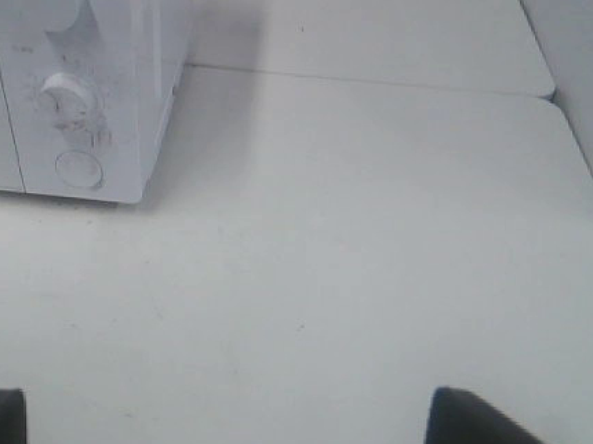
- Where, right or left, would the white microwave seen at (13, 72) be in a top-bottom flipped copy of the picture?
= left
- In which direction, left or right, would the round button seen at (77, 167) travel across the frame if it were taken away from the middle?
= left
